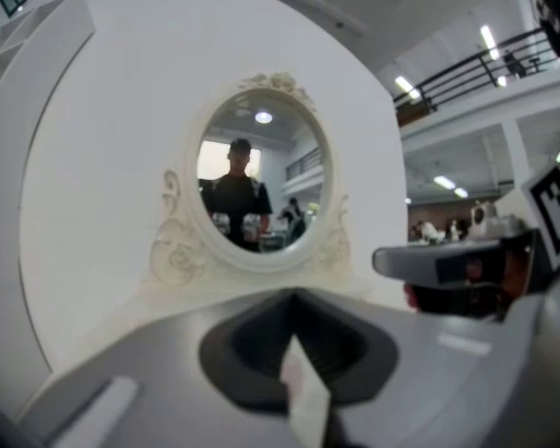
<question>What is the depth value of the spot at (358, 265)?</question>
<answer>roughly 634 mm</answer>
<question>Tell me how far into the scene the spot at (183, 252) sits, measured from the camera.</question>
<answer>roughly 398 mm</answer>
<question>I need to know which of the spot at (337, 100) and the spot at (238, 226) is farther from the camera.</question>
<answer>the spot at (337, 100)</answer>
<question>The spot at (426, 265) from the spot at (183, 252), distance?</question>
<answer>roughly 468 mm</answer>
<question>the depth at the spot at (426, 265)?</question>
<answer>roughly 93 mm</answer>
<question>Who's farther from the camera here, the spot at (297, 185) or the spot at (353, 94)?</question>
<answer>the spot at (353, 94)</answer>
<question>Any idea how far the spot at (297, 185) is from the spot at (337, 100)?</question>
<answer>roughly 469 mm</answer>
